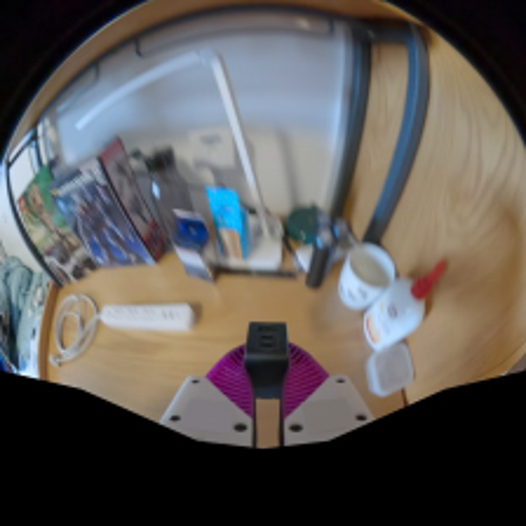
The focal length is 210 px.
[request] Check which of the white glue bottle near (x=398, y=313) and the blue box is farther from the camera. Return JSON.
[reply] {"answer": "blue box"}
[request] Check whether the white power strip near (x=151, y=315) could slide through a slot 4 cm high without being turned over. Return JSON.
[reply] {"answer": true}
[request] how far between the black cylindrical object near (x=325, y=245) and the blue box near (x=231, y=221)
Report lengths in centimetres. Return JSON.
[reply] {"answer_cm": 15.9}
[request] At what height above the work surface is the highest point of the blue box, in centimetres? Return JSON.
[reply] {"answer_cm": 18.4}
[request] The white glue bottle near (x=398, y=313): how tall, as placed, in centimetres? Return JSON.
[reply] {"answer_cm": 17.4}
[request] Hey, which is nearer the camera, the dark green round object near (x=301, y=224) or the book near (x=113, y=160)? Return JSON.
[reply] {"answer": "book"}
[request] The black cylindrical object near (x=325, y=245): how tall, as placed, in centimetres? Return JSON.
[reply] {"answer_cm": 15.6}
